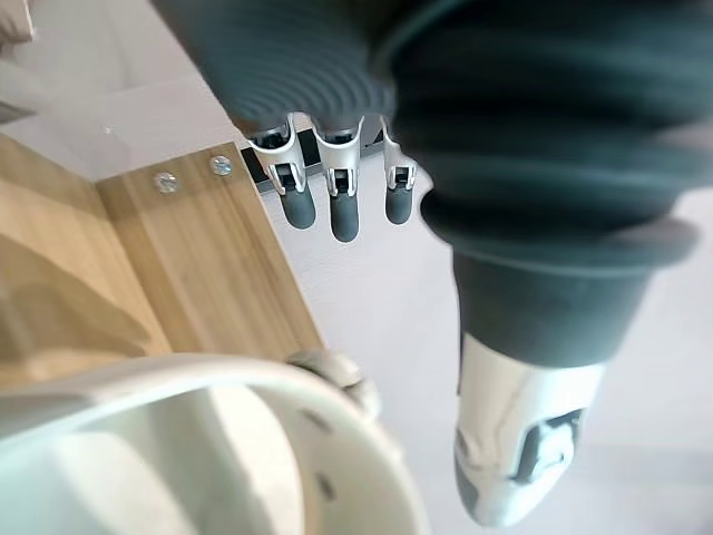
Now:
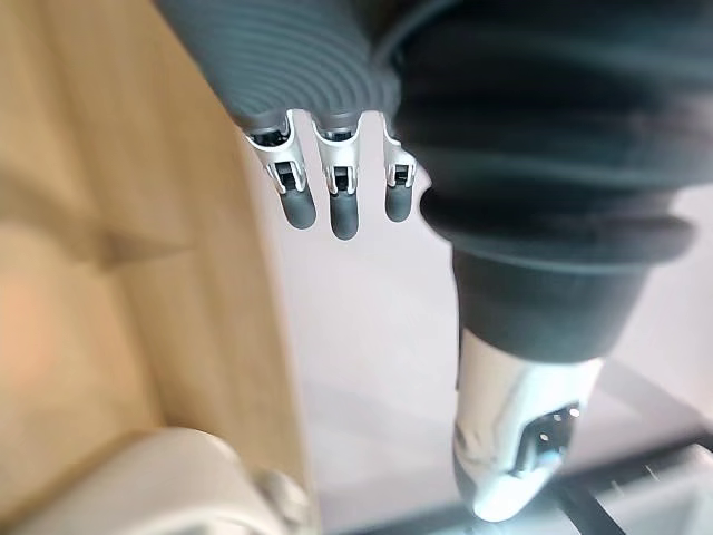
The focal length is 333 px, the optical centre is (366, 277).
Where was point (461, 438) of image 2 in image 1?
on the gripper
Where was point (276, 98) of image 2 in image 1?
on the gripper
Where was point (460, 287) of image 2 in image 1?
on the gripper
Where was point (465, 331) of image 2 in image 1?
on the gripper
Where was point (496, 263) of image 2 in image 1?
on the gripper
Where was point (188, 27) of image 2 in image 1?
on the gripper
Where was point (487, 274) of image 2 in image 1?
on the gripper
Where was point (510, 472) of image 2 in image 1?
on the gripper
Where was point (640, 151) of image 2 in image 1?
on the gripper
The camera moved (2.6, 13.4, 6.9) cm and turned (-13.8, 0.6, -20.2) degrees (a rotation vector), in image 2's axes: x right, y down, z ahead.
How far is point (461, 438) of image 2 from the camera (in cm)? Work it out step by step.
Match in image 1: it moves with the camera, so can't triangulate
Depth by eye ≈ 8.2 cm
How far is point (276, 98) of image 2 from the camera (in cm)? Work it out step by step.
Match in image 1: it moves with the camera, so can't triangulate
Depth by eye ≈ 6.7 cm
